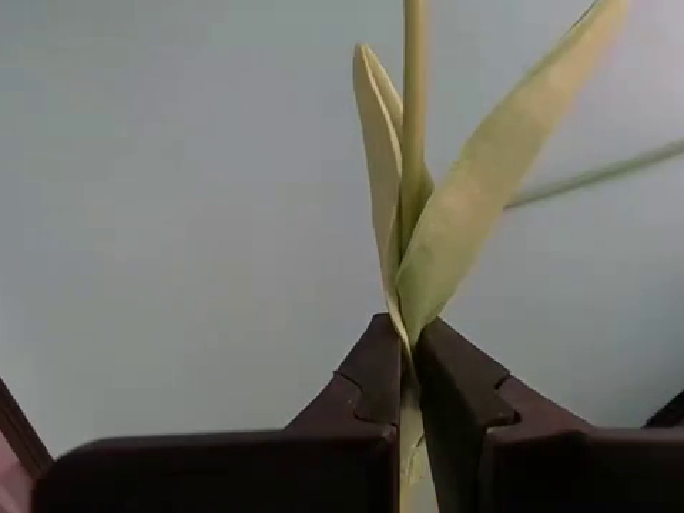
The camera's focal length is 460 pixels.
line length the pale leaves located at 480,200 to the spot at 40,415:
302 millimeters
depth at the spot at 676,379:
245 millimeters
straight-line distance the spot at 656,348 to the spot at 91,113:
371 millimeters
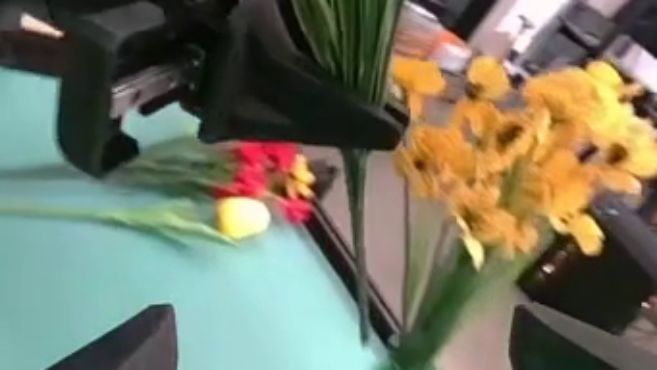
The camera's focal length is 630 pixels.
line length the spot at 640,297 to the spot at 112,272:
2811 millimeters
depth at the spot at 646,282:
2761 millimeters
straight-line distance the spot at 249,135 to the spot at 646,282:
2923 millimeters
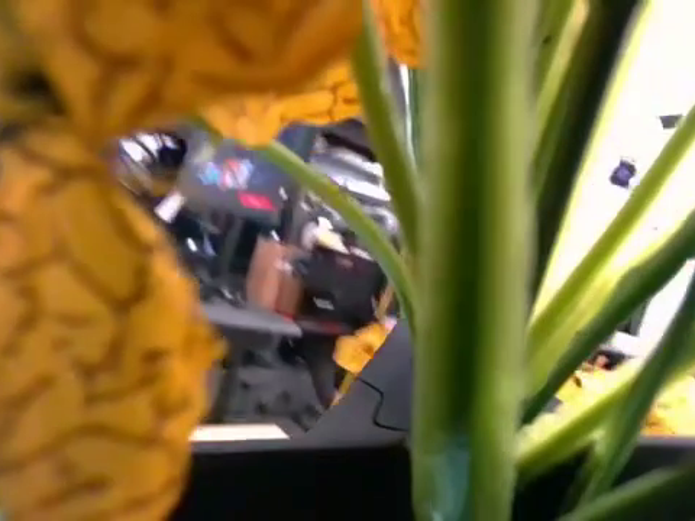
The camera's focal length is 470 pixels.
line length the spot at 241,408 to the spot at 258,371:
351 millimeters
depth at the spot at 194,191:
1183 millimeters
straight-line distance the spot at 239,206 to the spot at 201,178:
181 millimeters
